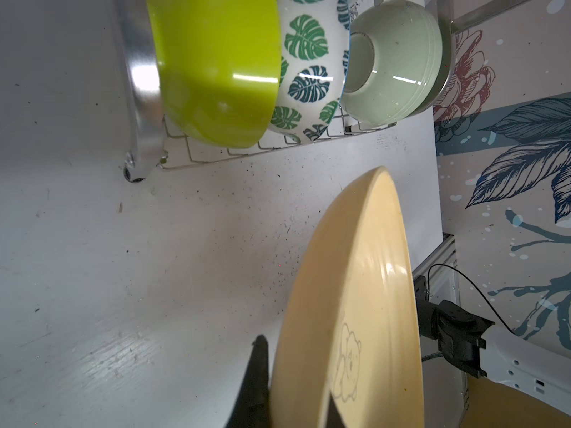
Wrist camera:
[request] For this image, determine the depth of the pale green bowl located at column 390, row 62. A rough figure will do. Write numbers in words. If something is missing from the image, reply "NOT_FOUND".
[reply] Twenty-two centimetres
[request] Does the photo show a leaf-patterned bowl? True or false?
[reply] True
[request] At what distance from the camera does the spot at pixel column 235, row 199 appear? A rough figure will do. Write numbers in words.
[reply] Twenty-seven centimetres
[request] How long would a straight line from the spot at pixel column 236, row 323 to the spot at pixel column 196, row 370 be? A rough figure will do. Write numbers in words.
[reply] Six centimetres
